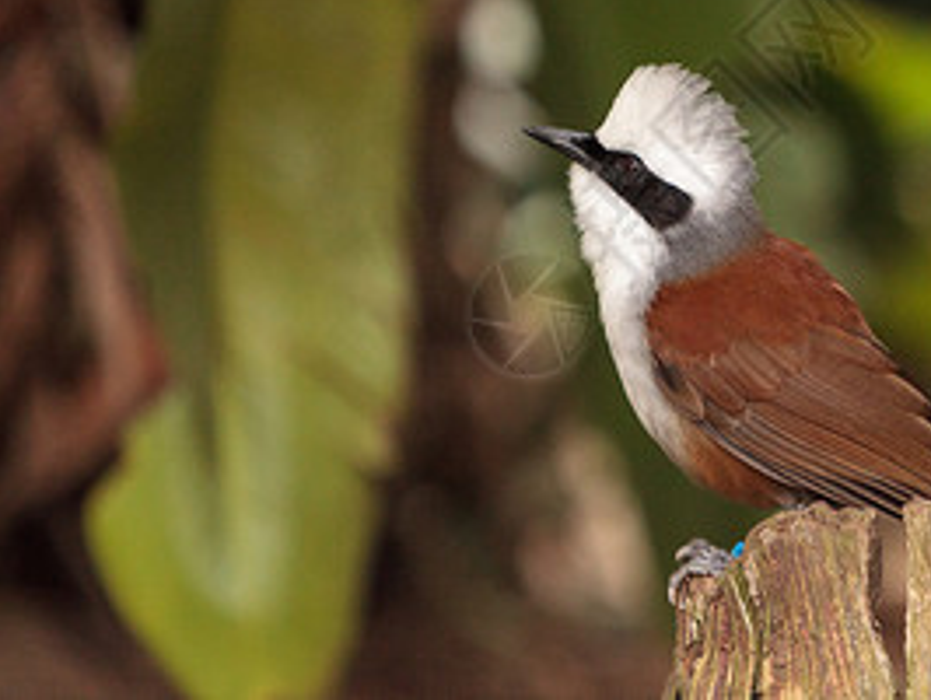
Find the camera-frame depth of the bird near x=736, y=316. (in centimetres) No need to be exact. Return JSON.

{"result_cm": 81}

